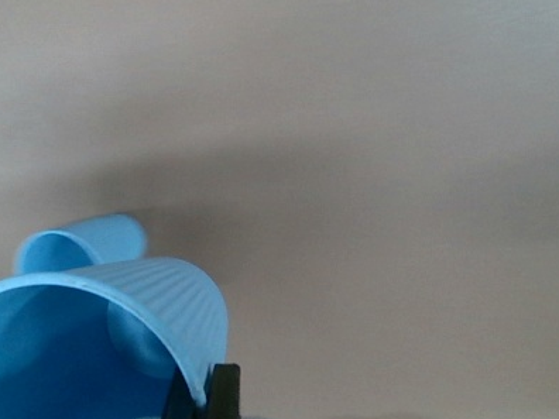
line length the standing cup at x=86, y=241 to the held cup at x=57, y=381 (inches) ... 9.8
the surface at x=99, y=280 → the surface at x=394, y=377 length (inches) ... 17.0
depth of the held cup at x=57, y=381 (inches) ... 7.5
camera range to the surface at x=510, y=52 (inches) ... 17.0
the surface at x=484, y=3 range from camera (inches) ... 16.8
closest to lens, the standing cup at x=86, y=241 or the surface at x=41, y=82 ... standing cup at x=86, y=241
